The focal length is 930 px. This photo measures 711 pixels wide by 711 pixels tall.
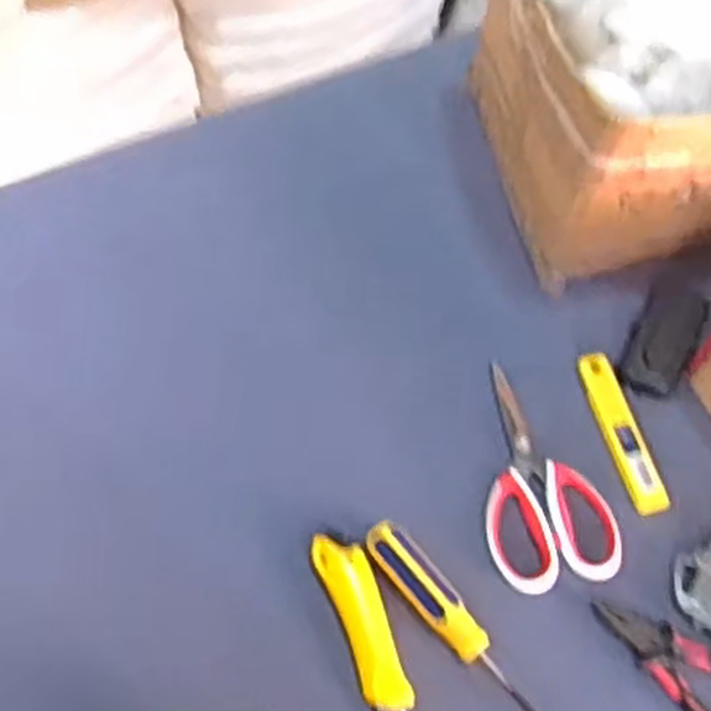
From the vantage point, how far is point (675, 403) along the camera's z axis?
2.633 ft

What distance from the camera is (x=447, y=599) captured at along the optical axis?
0.679m

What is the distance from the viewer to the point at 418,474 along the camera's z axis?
752 millimetres

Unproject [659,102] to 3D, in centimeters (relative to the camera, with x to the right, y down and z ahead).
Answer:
(22.9, -18.8, 74.2)

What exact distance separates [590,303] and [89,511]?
46.6 cm

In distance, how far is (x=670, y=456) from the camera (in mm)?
774

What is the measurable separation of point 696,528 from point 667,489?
3.8cm

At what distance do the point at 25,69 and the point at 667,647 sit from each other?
1.149 metres

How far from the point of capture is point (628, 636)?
69.4 centimetres

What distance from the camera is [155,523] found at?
0.740 metres

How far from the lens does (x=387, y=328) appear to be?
0.816m

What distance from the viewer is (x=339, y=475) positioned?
749 millimetres

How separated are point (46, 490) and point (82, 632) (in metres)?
0.121

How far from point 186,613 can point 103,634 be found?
6.7cm

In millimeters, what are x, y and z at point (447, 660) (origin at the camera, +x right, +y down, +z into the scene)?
(66, 224, 666)

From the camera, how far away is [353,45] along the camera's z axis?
160.6 centimetres

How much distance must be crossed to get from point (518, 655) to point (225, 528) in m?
0.245

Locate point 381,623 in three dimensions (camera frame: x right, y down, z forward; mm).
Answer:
(18, 201, 678)
